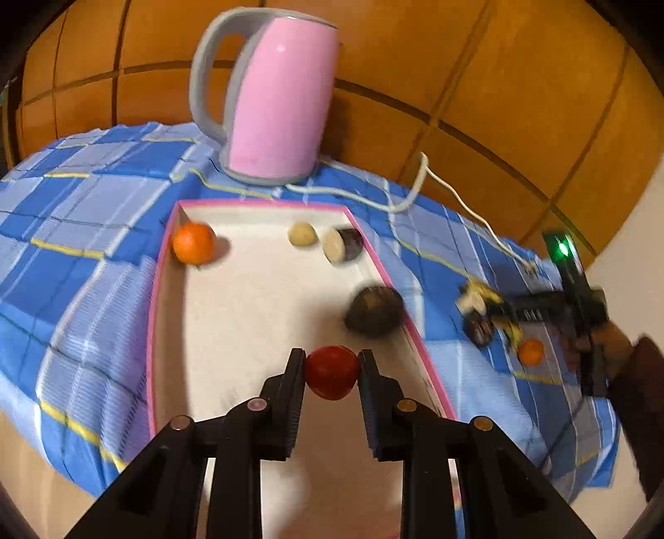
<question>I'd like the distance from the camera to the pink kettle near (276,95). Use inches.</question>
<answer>8.9 inches</answer>
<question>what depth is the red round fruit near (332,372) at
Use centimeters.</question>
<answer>10.6 centimeters</answer>
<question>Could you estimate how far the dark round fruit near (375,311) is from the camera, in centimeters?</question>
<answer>19.5 centimeters</answer>
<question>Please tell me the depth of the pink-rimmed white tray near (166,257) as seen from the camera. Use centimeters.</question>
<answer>17.2 centimeters</answer>
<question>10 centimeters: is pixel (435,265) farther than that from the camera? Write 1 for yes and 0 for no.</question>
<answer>1</answer>
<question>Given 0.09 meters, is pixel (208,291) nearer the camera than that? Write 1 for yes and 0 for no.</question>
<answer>0</answer>
